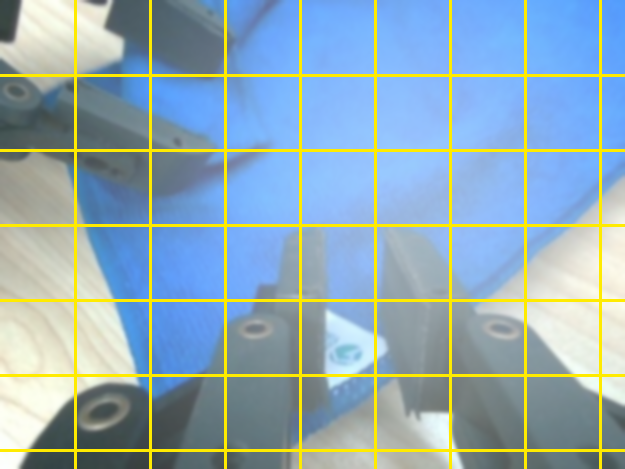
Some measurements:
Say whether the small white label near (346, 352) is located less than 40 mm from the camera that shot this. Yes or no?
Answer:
no
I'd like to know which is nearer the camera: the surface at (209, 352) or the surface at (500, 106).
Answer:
surface at (209, 352)
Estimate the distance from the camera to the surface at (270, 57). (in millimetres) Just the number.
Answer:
174
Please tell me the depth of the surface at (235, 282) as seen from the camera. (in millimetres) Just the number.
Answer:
113
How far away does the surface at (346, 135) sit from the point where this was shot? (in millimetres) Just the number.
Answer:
152
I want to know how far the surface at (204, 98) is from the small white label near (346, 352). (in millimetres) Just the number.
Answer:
113
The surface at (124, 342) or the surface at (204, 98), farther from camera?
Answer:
surface at (204, 98)
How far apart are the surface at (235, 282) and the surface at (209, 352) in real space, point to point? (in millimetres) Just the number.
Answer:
20
